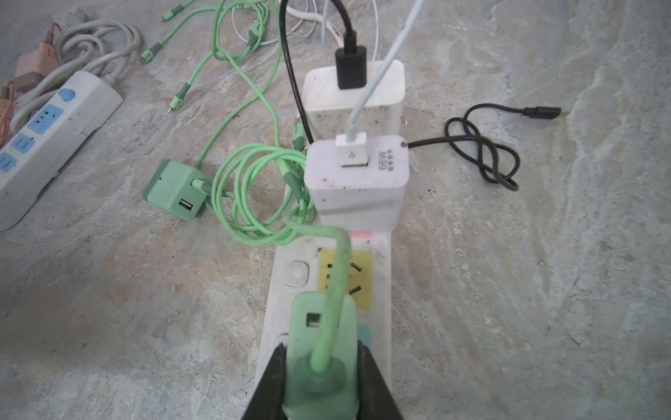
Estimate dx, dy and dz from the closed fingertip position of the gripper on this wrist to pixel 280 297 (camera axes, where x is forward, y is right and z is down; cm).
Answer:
(8.5, -3.5, 0.3)

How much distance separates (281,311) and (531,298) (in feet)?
0.566

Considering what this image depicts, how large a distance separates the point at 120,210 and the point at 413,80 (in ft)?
1.066

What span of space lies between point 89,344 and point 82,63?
36.2 centimetres

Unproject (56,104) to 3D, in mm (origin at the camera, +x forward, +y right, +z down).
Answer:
(278, -317, -132)

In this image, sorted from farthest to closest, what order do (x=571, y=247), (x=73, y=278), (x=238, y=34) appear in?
(x=238, y=34)
(x=73, y=278)
(x=571, y=247)

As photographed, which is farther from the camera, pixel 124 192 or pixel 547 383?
pixel 124 192

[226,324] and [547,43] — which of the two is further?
[547,43]

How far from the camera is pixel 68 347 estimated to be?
200 millimetres

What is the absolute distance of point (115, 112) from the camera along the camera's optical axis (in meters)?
0.303

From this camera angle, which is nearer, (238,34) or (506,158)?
(506,158)

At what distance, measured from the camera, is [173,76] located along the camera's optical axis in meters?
0.308

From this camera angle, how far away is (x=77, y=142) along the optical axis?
28.0cm

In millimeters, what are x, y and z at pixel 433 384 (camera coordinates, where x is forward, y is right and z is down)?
(149, 69, 95)

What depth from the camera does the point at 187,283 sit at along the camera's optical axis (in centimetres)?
20.2

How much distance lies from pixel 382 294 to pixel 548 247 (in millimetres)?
121

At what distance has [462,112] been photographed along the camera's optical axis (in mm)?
215

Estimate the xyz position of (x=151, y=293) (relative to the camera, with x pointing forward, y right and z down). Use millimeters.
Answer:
(204, -150, 57)

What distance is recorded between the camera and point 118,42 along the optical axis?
0.366 metres

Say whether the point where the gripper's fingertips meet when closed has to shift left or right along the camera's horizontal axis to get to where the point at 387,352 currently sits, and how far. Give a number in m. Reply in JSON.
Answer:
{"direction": "right", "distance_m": 0.041}

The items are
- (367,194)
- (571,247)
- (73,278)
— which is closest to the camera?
(367,194)

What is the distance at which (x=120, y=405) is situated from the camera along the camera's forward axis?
0.177m

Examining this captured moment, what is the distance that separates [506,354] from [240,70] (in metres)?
0.354

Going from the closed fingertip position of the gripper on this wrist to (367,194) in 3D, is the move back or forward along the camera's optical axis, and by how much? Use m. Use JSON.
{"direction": "forward", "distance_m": 0.042}

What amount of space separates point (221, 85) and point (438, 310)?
31.7 centimetres

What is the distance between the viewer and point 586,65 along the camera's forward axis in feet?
0.693

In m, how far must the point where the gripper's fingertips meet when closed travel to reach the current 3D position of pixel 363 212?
0.086
